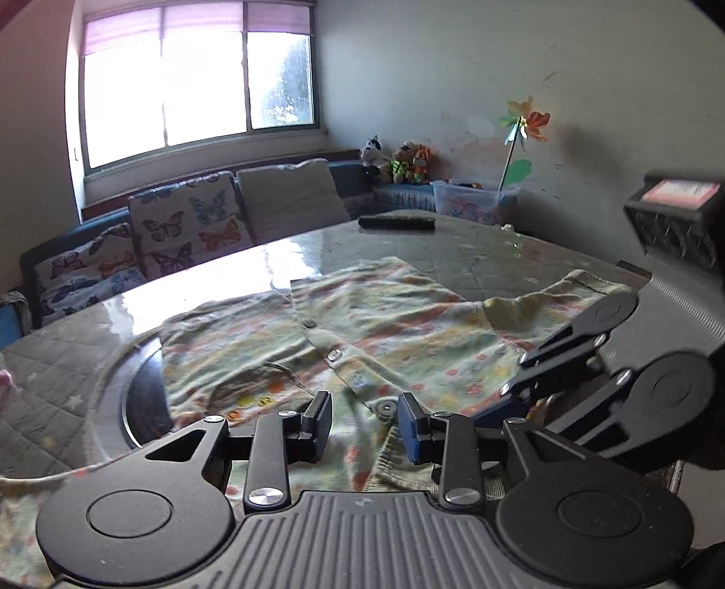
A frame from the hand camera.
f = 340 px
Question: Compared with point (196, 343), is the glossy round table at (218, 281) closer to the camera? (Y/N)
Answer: N

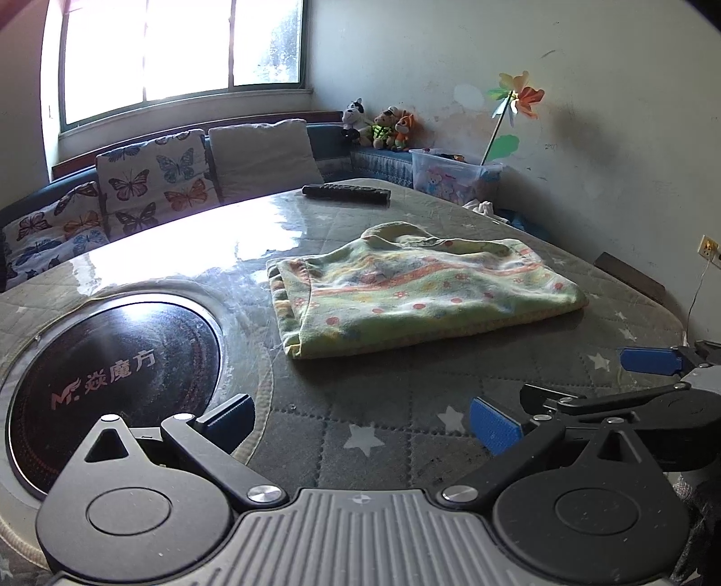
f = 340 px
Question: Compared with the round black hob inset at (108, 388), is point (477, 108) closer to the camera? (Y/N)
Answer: N

